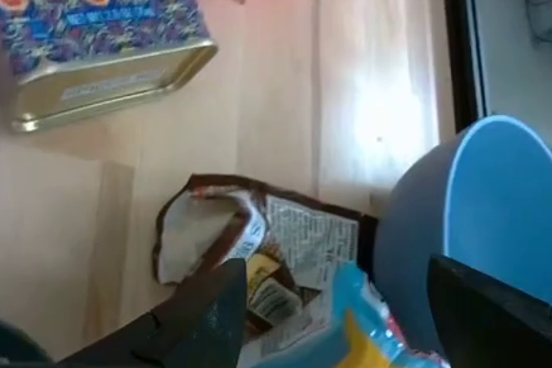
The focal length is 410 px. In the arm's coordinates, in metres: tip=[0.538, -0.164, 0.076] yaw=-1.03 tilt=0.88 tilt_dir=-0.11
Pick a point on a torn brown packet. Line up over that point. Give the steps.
Torn brown packet: pixel (231, 218)
Spot straight below the gripper: (342, 281)
Offset right in the image ≈ -0.013 m
Offset up in the image ≈ 0.024 m
Image right, in the arm's axes = (cos(yaw), sin(yaw)) = (cos(-1.03), sin(-1.03)) = (0.515, -0.857)
Image up, in the arm's axes = (-sin(yaw), cos(yaw)) = (0.857, 0.515)
Move = offset right × image right + offset up × image up = -0.013 × (0.515, -0.857) + 0.024 × (0.857, 0.515) = (0.014, 0.024) m
Target = tip + move = (0.538, -0.164) + (0.014, 0.024) = (0.552, -0.140) m
Length of the move = √(0.014² + 0.024²) = 0.028 m
Lined up before moving (within 0.02 m)? 0.028 ≥ 0.02, so no
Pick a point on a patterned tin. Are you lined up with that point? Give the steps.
Patterned tin: pixel (86, 48)
Spot straight below the gripper: (342, 281)
Offset right in the image ≈ -0.067 m
Offset up in the image ≈ 0.061 m
Image right, in the arm's axes = (cos(yaw), sin(yaw)) = (cos(-1.03), sin(-1.03)) = (0.515, -0.857)
Image up, in the arm's axes = (-sin(yaw), cos(yaw)) = (0.857, 0.515)
Move = offset right × image right + offset up × image up = -0.067 × (0.515, -0.857) + 0.061 × (0.857, 0.515) = (0.018, 0.089) m
Target = tip + move = (0.538, -0.164) + (0.018, 0.089) = (0.556, -0.075) m
Length of the move = √(0.018² + 0.089²) = 0.091 m
Lined up (within 0.02 m)? 0.091 ≥ 0.02, so no
